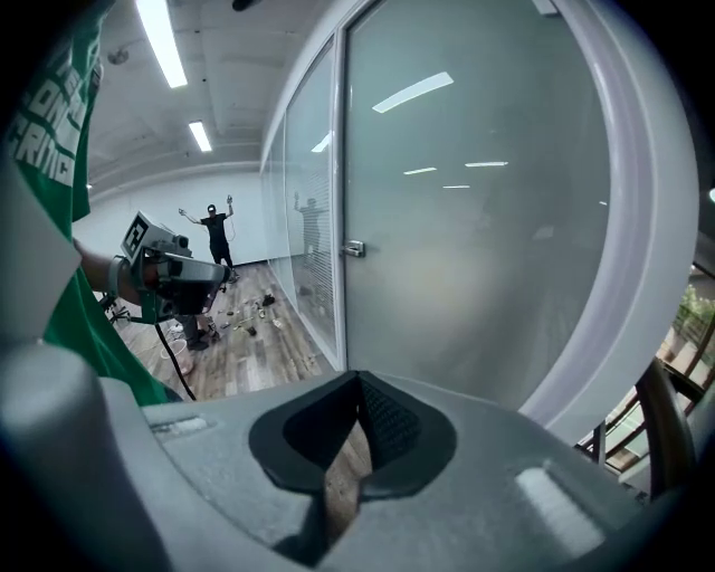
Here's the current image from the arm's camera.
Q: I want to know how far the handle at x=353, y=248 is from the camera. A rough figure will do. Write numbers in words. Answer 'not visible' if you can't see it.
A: thirty inches
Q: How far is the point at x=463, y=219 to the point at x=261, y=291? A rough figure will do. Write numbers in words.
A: one hundred twenty-five inches
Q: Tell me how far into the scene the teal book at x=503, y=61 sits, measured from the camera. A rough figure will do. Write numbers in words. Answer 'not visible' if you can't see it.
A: not visible
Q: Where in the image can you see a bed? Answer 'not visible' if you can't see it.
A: not visible
